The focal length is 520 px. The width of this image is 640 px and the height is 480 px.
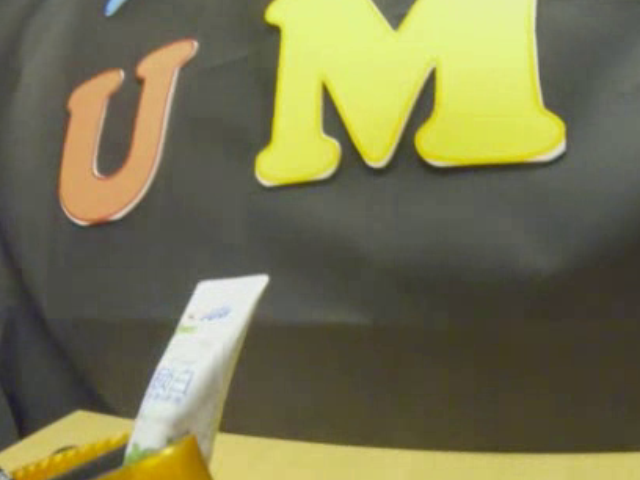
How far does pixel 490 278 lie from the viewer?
1.477 feet

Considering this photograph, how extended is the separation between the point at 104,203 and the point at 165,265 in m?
0.195

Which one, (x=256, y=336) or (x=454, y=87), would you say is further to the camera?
(x=256, y=336)

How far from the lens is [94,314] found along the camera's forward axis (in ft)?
2.398

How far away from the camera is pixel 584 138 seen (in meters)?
0.417

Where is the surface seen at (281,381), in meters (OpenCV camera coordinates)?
(-0.047, 0.174, 0.566)

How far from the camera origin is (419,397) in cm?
49.5

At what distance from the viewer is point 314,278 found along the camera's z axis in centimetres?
53.2

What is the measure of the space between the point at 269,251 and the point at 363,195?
0.405ft

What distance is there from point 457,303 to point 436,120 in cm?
20.1

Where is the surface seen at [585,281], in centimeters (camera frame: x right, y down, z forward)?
(23.3, 3.5, 41.3)

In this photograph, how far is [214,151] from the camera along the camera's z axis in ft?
2.014

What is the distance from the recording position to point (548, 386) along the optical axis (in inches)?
17.13

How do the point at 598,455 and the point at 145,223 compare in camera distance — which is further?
the point at 145,223

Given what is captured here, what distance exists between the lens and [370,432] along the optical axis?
1.733 feet

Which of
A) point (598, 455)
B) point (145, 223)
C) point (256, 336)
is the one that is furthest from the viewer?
point (145, 223)

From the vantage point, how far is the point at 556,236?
1.389ft

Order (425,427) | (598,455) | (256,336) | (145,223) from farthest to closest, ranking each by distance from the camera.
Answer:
(145,223), (256,336), (425,427), (598,455)

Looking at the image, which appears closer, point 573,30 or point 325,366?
point 573,30

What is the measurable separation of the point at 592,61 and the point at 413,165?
20.4 cm

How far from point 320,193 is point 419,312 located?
0.171 m

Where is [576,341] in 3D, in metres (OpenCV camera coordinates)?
(0.233, 0.100, 0.420)

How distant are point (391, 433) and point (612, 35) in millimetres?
522
